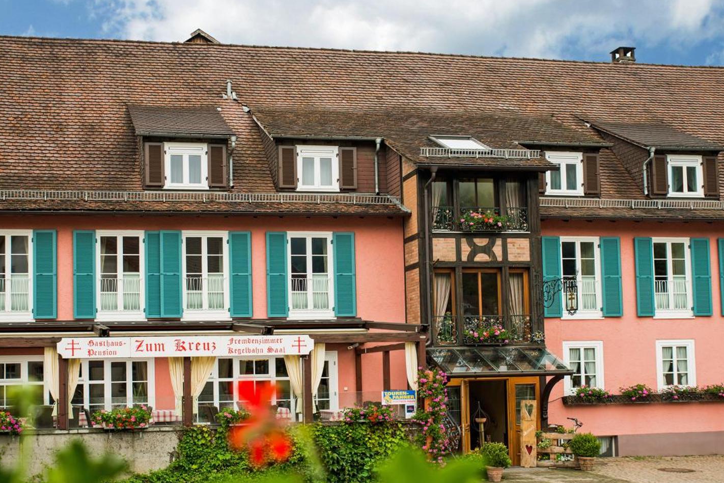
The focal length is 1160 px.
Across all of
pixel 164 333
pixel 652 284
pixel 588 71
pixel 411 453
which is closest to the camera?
pixel 411 453

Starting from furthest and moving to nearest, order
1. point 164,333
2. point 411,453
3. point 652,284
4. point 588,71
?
point 588,71, point 652,284, point 164,333, point 411,453

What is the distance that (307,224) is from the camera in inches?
1023

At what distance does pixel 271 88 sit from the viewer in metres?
30.0

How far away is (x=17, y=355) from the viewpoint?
23.6 metres

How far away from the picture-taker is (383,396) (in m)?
22.2

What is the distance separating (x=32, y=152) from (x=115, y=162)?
5.83ft

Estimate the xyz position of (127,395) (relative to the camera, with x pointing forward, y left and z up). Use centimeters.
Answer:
(2372, 475, -311)

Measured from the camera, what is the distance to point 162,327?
23.8 m

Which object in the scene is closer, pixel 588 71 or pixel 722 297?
pixel 722 297

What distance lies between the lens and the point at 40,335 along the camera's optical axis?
71.1 feet

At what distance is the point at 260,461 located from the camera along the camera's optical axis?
1.76 meters

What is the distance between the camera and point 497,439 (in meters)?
25.5

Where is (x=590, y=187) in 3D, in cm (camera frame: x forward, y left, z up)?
(2770, -549, 129)

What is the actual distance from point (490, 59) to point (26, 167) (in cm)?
1411

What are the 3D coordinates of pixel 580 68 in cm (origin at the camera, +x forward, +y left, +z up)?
(3389, -642, 509)

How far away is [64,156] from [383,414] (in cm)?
962

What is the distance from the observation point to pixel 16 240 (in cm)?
2417

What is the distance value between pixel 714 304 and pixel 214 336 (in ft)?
41.7

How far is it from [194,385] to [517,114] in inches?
504

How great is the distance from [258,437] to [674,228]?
2760cm

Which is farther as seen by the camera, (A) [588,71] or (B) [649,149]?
(A) [588,71]
